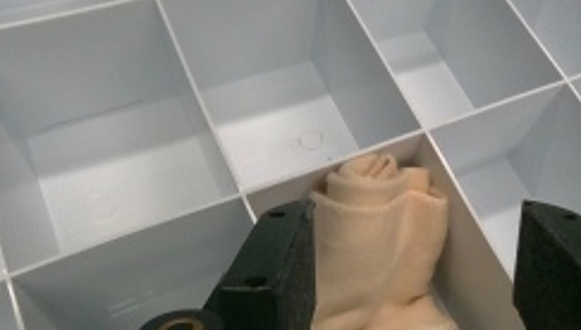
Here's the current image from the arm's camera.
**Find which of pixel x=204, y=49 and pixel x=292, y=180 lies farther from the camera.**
pixel x=204, y=49

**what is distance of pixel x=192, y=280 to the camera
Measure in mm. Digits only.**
191

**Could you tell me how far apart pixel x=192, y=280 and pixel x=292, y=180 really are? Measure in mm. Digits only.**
63

